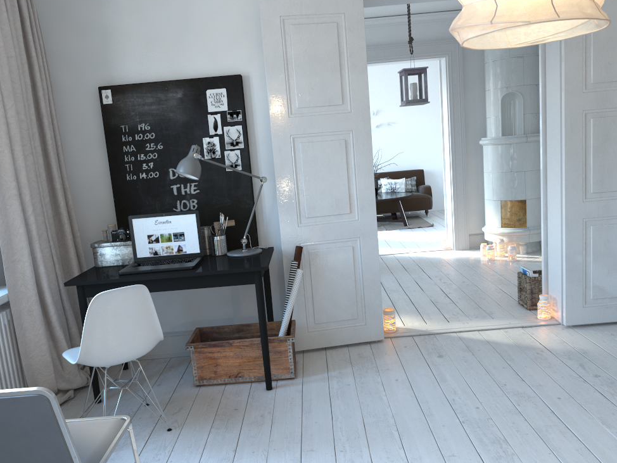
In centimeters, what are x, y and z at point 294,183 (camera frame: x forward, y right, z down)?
(372, -9, -32)

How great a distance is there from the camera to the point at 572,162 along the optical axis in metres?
3.77

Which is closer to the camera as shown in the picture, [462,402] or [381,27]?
[462,402]

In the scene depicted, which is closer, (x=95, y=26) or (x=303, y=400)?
(x=303, y=400)

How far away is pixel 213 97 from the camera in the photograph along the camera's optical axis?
3.73 meters

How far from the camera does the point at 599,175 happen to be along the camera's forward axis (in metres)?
3.78

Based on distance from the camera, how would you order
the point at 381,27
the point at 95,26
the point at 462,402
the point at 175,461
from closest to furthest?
the point at 175,461 < the point at 462,402 < the point at 95,26 < the point at 381,27

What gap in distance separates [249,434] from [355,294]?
1.37 metres

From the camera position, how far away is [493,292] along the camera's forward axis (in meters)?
4.97

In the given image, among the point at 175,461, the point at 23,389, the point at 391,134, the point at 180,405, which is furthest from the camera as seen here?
the point at 391,134

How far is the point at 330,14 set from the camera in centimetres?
361

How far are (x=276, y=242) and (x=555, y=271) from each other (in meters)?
2.02

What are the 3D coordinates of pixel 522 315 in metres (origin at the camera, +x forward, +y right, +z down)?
(4.31, 1.65, 0.64)

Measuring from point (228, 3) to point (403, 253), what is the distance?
4.15 metres

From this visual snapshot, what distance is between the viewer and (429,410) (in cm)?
291

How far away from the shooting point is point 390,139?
1076cm

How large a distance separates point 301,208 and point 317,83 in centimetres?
81

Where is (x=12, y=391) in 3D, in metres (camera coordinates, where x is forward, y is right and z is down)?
(1.55, -0.83, 0.45)

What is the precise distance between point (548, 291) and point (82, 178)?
3498mm

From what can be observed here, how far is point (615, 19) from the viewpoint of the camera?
3643 millimetres

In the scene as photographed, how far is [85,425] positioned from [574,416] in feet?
7.33

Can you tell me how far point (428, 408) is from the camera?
2925mm

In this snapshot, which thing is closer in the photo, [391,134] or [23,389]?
[23,389]
